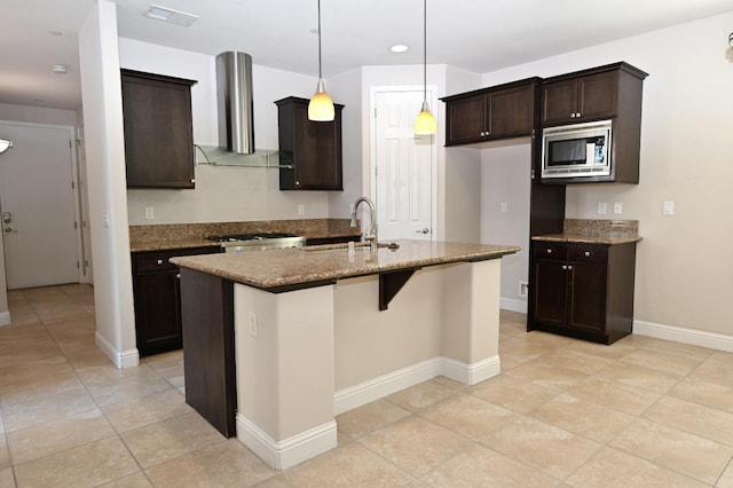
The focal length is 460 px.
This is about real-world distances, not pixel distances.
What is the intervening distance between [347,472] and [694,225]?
12.1 feet

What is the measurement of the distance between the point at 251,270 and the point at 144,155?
240cm

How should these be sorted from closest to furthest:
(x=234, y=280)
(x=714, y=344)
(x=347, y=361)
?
(x=234, y=280) < (x=347, y=361) < (x=714, y=344)

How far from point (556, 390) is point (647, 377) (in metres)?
0.77

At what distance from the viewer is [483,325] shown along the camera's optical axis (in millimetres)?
3309

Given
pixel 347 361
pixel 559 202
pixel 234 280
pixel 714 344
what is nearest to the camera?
pixel 234 280

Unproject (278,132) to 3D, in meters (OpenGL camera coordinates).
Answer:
(-0.99, 1.26, -5.25)

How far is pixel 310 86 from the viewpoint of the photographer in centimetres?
552

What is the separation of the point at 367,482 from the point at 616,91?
3635mm

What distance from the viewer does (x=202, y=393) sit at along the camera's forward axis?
273 cm

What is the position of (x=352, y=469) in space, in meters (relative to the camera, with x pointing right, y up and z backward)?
(-0.07, -1.07, -2.20)

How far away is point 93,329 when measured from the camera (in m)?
4.72

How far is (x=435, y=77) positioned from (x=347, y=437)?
3.97m

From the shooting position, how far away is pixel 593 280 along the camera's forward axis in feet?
13.4

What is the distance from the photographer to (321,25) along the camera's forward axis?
157 inches

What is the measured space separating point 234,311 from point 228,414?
567mm

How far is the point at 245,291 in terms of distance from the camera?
7.67 feet

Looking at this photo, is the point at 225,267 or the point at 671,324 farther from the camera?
the point at 671,324

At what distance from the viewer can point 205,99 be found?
4.70 meters

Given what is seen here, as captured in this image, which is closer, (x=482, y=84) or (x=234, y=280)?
(x=234, y=280)

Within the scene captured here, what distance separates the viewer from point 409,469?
2199 mm

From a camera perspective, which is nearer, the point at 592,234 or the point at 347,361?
the point at 347,361

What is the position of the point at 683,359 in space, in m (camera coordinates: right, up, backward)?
(2.53, -0.92, -3.70)
